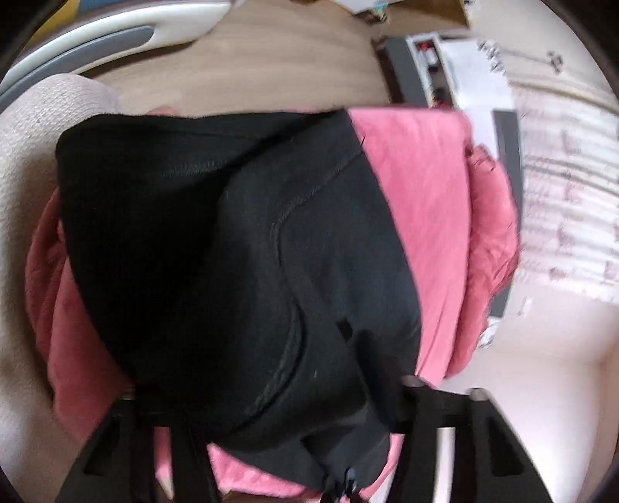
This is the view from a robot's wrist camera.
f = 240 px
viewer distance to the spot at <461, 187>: 67.9 cm
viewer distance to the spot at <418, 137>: 33.0 cm
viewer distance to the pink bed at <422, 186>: 34.2 cm
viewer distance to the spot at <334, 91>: 80.7 cm
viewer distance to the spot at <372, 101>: 101.6 cm
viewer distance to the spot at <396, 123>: 27.2 cm
